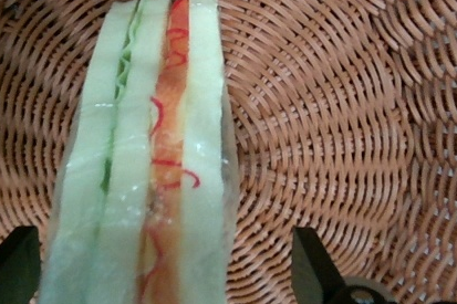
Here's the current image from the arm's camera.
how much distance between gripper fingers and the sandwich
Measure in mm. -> 43
